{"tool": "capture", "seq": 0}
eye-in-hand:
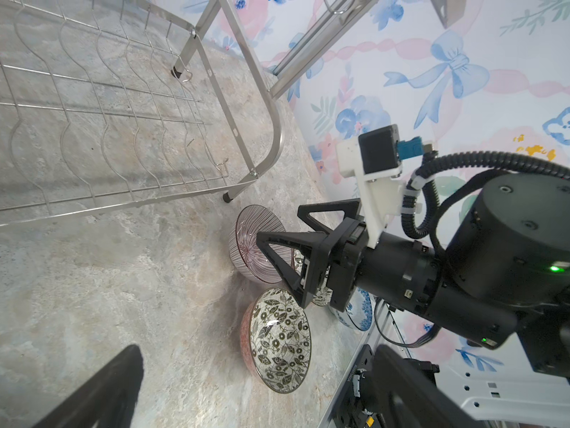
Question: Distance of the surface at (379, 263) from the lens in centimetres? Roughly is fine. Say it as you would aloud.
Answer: twenty-two centimetres

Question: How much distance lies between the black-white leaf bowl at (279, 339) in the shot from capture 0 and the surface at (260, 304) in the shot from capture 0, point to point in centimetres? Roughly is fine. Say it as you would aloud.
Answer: six centimetres

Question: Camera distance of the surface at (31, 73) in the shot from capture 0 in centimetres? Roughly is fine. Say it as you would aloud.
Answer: twenty-four centimetres

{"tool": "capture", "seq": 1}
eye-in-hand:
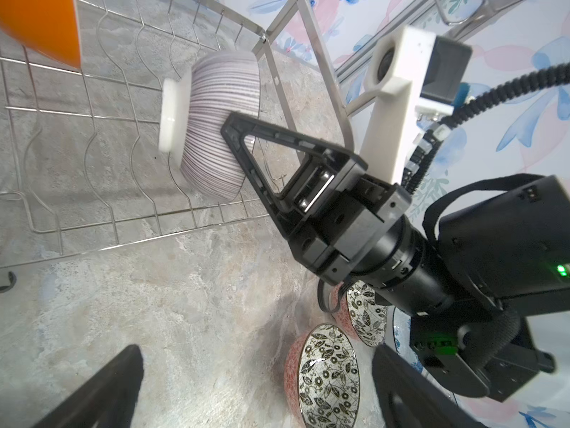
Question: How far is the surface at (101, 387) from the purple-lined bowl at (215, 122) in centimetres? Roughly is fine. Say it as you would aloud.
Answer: thirteen centimetres

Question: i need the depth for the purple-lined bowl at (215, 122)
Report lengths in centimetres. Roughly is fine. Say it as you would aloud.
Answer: fifteen centimetres

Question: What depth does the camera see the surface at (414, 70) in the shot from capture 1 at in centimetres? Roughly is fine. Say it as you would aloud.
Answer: fifteen centimetres

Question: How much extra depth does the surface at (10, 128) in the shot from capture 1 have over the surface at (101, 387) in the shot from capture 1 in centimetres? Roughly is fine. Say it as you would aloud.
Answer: twelve centimetres

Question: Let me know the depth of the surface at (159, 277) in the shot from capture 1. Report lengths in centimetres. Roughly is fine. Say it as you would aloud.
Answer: twenty-three centimetres

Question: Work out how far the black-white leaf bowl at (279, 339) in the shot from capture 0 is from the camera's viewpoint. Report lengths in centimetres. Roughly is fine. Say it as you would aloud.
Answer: thirty-six centimetres

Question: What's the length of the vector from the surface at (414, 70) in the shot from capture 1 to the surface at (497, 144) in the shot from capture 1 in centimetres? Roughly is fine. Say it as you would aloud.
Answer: fifty-seven centimetres

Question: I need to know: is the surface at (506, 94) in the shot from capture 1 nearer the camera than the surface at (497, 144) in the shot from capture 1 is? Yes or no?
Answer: yes

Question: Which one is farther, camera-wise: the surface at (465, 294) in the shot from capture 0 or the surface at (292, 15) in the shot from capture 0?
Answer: the surface at (292, 15) in the shot from capture 0

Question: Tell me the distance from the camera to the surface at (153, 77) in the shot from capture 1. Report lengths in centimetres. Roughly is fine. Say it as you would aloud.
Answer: twenty-nine centimetres

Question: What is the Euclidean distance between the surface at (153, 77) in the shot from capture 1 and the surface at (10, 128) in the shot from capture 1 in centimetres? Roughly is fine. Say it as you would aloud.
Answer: sixteen centimetres

